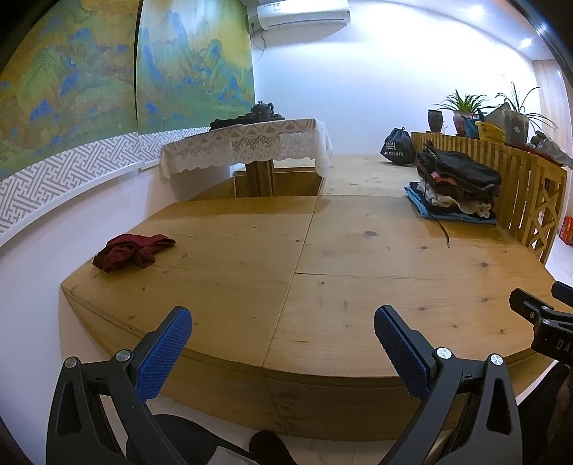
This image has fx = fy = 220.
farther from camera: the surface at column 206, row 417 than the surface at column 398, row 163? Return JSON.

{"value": false}

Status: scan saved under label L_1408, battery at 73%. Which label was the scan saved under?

L_1408

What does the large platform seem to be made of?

Varnished wood

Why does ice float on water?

Ice floats because it is less dense than liquid water.

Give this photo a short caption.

Robot gripper facing a wooden platform

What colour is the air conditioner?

The air conditioner is white.

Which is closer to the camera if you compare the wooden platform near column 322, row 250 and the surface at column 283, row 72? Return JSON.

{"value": "wooden platform near column 322, row 250"}

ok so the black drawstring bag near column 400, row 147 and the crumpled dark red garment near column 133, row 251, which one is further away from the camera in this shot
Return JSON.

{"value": "black drawstring bag"}

